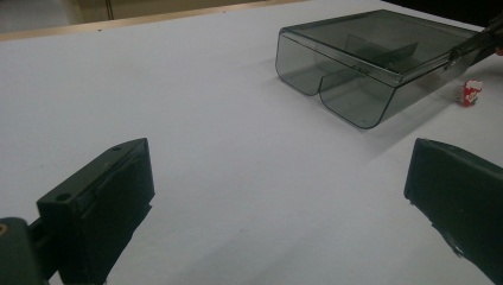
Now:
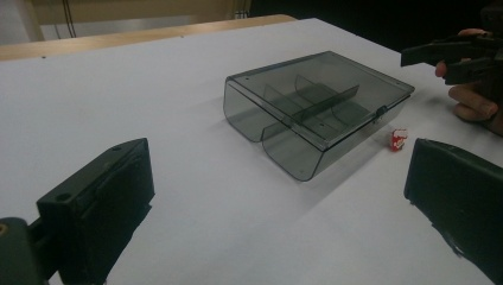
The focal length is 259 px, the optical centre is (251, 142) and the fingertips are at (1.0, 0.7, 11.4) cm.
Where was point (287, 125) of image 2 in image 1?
[352, 66]
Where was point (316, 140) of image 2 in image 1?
[387, 76]
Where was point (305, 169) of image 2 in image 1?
[368, 119]
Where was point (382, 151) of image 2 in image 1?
[451, 106]
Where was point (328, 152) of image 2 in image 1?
[399, 90]
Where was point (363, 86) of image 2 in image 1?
[423, 42]
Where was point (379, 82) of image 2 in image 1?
[441, 34]
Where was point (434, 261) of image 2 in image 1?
out of view
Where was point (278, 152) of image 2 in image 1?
[337, 103]
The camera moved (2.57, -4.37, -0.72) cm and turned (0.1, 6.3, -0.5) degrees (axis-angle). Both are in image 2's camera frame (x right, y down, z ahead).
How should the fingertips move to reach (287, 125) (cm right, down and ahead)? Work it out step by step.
Same point in image 1: (352, 66)
Lens distortion: small
Without the rotation = (352, 66) rotated by (-0.1, -6.3, 0.5) degrees = (321, 70)
Shift in y = 70 − 125 = -55 px
Pixels from centre = 70 − 142 = -72 px
Depth = (focal length × move down − pixels from centre × move ahead) / shift = (259 × (-4.37) − (-72) × (-0.72)) / (-55) = (-1131.83 − 51.84) / (-55) = -1183.67 / (-55) = 21.5 cm
Right of the camera = (x − centre x) × depth / focal length = (287 − 251) × 21.5 / 259 = 3.0 cm
Down from the camera = (y − centre y) × depth / focal length = (125 − 142) × 21.5 / 259 = -1.4 cm
Offset = (right, down, depth) − fingertips = (3.0, -1.4, 21.5) − (1.0, 0.7, 11.4) = (2.0, -2.1, 10.1) cm
Would closing now pinch that exact spot? no
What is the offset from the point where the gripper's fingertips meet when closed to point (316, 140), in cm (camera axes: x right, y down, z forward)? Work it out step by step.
Same point in image 1: (387, 76)
Lens distortion: small
Without the rotation = (387, 76) rotated by (-0.1, -6.3, 0.5) degrees = (353, 81)
Shift in y = 81 − 140 = -59 px
Pixels from centre = 81 − 142 = -61 px
Depth = (focal length × move down − pixels from centre × move ahead) / shift = (259 × (-4.37) − (-61) × (-0.72)) / (-59) = (-1131.83 − 43.92) / (-59) = -1175.75 / (-59) = 19.9 cm
Right of the camera = (x − centre x) × depth / focal length = (316 − 251) × 19.9 / 259 = 5.0 cm
Down from the camera = (y − centre y) × depth / focal length = (140 − 142) × 19.9 / 259 = -0.2 cm
Offset = (right, down, depth) − fingertips = (5.0, -0.2, 19.9) − (1.0, 0.7, 11.4) = (4.0, -0.9, 8.5) cm
Would closing now pinch that exact spot? no
